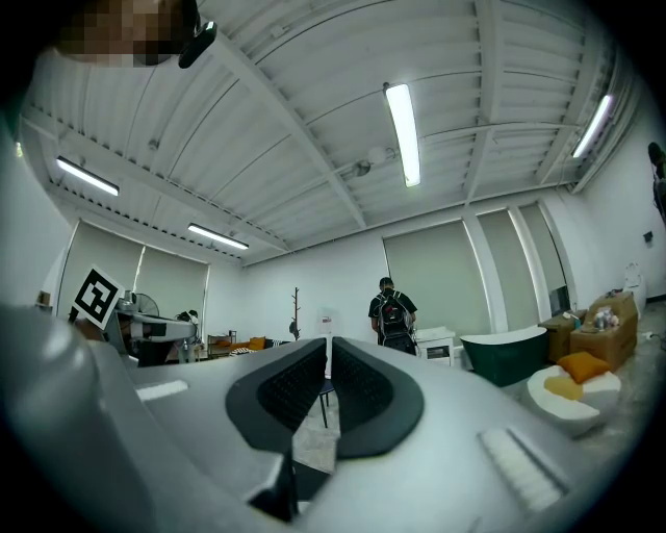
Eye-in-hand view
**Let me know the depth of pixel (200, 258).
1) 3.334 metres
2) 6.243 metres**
1) 3.334 metres

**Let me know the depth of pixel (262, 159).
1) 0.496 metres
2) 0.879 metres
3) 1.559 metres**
3) 1.559 metres

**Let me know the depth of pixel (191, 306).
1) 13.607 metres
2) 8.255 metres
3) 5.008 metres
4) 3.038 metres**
4) 3.038 metres

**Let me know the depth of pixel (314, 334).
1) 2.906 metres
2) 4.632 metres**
1) 2.906 metres

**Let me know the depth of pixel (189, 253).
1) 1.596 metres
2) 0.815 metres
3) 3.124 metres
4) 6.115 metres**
3) 3.124 metres

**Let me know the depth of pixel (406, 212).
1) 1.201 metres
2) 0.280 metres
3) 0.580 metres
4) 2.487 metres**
4) 2.487 metres

